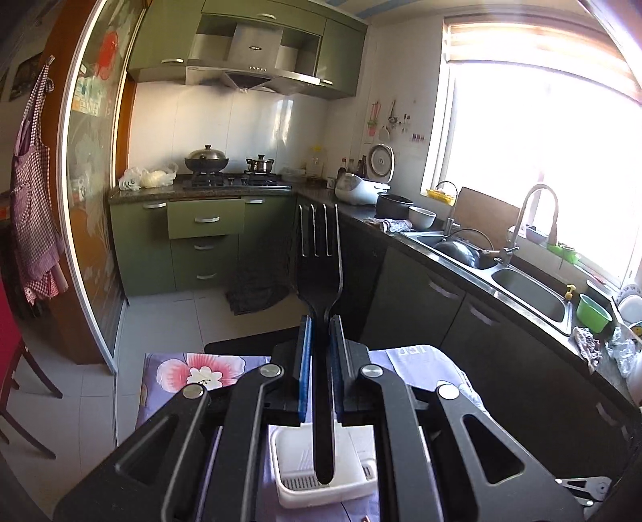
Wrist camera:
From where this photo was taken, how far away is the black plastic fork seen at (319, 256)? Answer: Approx. 5.2in
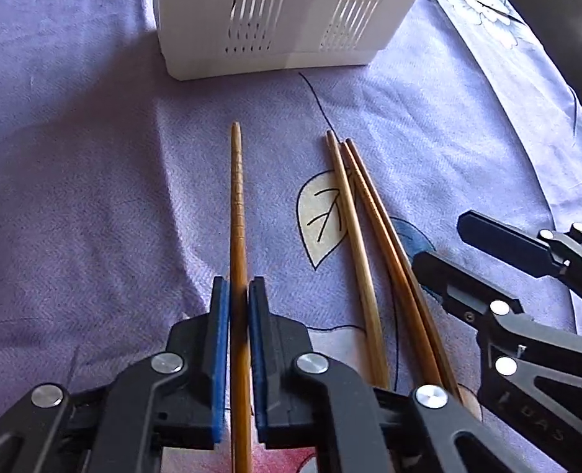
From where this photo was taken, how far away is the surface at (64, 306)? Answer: Approx. 5.3in
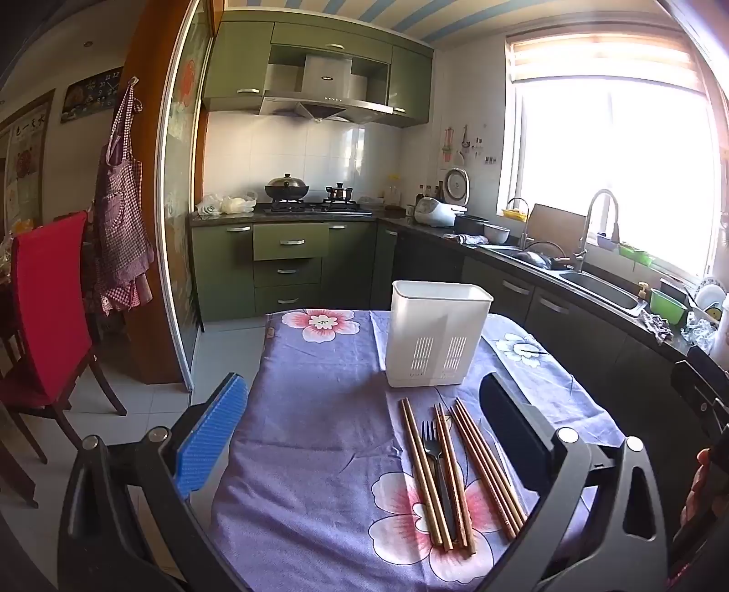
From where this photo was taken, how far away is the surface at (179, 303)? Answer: Approx. 48.2in
